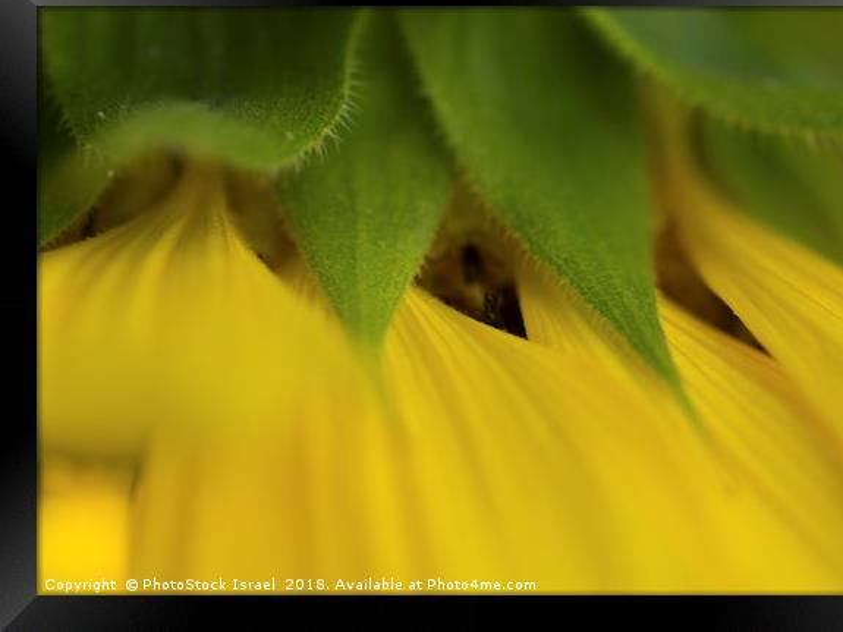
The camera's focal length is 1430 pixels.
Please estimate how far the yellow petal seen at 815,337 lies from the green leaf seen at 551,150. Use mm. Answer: 25
